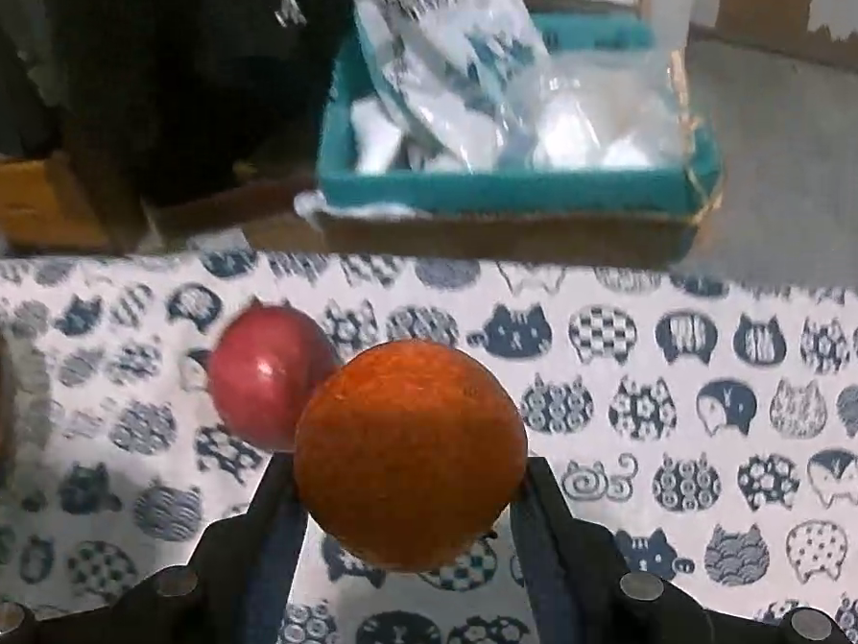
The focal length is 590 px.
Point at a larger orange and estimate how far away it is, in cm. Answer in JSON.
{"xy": [413, 442], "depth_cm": 9.8}
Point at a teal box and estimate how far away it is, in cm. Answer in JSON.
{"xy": [621, 191], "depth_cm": 46.7}
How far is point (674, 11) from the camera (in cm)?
89.8
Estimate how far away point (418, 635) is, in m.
0.258
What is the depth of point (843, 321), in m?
0.315
